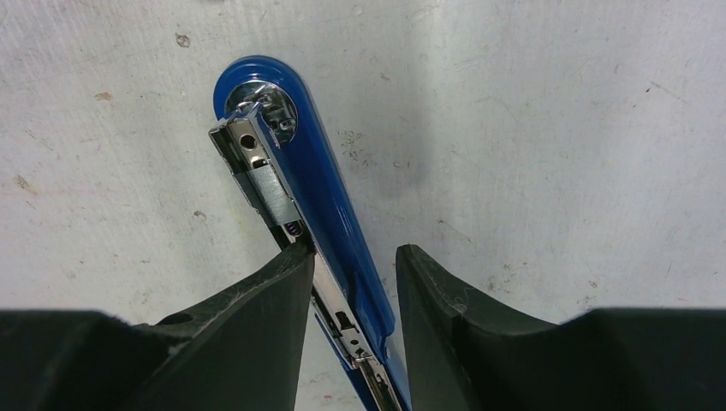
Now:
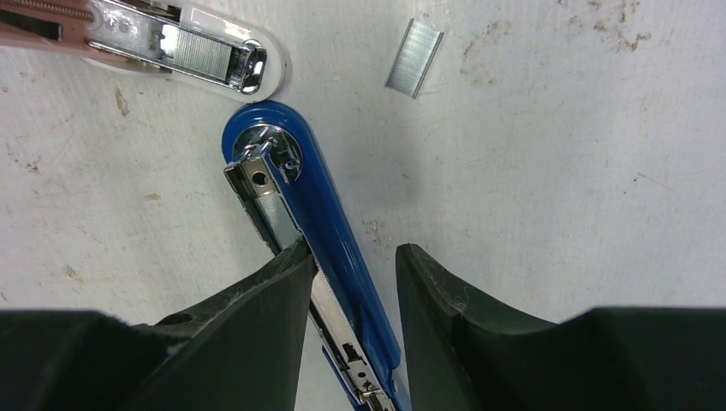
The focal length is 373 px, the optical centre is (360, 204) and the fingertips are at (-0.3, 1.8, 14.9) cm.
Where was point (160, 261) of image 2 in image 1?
[118, 173]
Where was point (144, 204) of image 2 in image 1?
[95, 104]
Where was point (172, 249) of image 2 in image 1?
[130, 159]
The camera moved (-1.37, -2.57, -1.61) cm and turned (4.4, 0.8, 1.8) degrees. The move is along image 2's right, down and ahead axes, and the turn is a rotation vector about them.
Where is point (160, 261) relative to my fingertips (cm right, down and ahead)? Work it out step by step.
In image 1: (118, 173)
Lens distortion: small
Corrected for the turn = (118, 173) rotated by (-4.4, -0.8, -1.8) degrees = (111, 209)
Shift in y = 209 - 261 = -52 px
Pixels from centre = 209 - 204 = 5 px
Depth = (focal length · move down - pixels from centre · move ahead) / shift = (373 · (-2.57) - 5 · (-1.61)) / (-52) = (-958.61 - (-8.05)) / (-52) = -950.56 / (-52) = 18.3 cm
Right of the camera = (x - centre x) · depth / focal length = (160 - 360) · 18.3 / 373 = -9.8 cm
Down from the camera = (y - centre y) · depth / focal length = (261 - 204) · 18.3 / 373 = 2.8 cm
Offset = (right, down, depth) - fingertips = (-9.8, 2.8, 18.3) - (-0.3, 1.8, 14.9) = (-9.5, 1.0, 3.4) cm
Would closing now pinch that exact spot? no
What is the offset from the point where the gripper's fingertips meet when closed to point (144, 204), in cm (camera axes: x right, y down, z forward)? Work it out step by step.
In image 1: (95, 104)
Lens distortion: small
Corrected for the turn = (95, 104) rotated by (-4.4, -0.8, -1.8) degrees = (89, 142)
Shift in y = 142 - 204 = -62 px
Pixels from centre = 142 - 204 = -62 px
Depth = (focal length · move down - pixels from centre · move ahead) / shift = (373 · (-2.57) - (-62) · (-1.61)) / (-62) = (-958.61 - 99.82) / (-62) = -1058.43 / (-62) = 17.1 cm
Right of the camera = (x - centre x) · depth / focal length = (144 - 360) · 17.1 / 373 = -9.9 cm
Down from the camera = (y - centre y) · depth / focal length = (204 - 204) · 17.1 / 373 = 0.0 cm
Offset = (right, down, depth) - fingertips = (-9.9, 0.0, 17.1) - (-0.3, 1.8, 14.9) = (-9.6, -1.8, 2.2) cm
Would closing now pinch that exact spot? no
